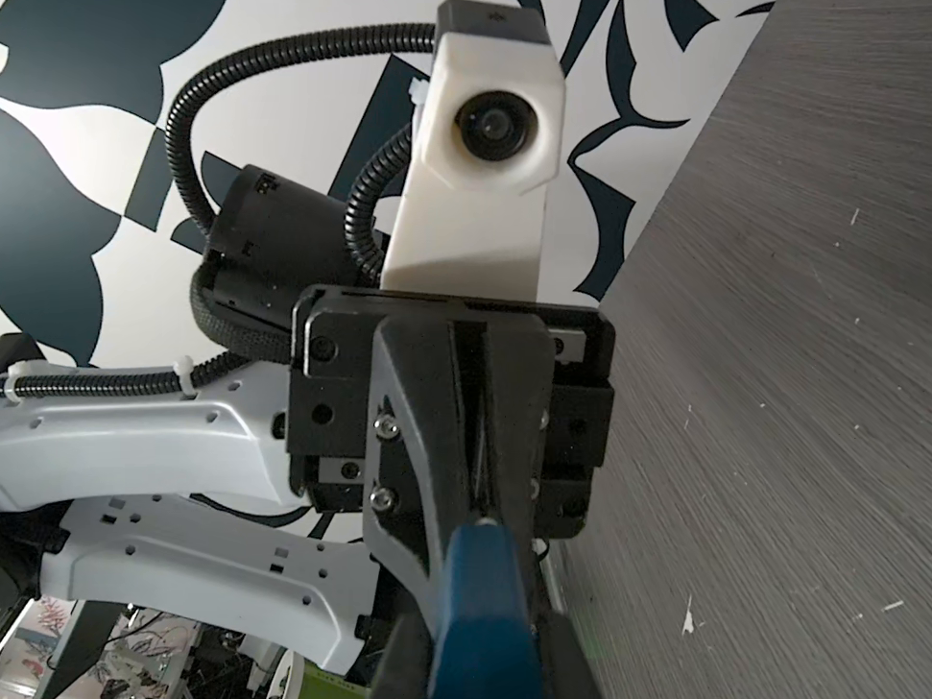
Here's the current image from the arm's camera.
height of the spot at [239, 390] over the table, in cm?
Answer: 28.1 cm.
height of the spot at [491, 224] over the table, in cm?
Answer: 23.5 cm.
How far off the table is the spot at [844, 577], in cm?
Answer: 0.0 cm.
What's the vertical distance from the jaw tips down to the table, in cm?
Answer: 23.3 cm.
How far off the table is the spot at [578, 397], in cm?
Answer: 18.6 cm.
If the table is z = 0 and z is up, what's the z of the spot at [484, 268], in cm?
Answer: 23.0 cm.
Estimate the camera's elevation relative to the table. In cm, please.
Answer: 27.6 cm.
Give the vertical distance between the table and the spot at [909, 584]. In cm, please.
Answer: 0.0 cm.
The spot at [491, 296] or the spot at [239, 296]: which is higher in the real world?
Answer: The spot at [239, 296].
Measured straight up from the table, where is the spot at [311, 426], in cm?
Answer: 25.6 cm.
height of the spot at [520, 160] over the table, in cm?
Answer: 23.9 cm.
